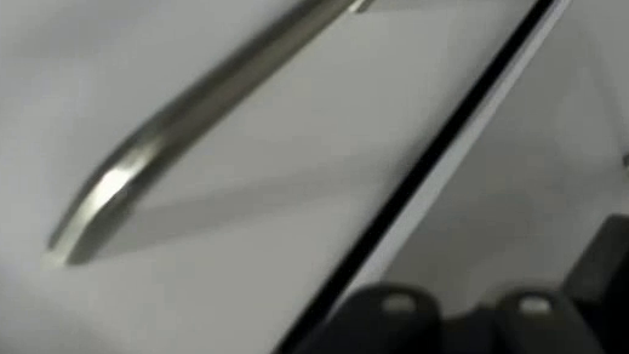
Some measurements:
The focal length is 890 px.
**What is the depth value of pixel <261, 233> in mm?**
184 millimetres

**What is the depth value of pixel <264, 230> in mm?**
185 millimetres

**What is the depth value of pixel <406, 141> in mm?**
213 millimetres

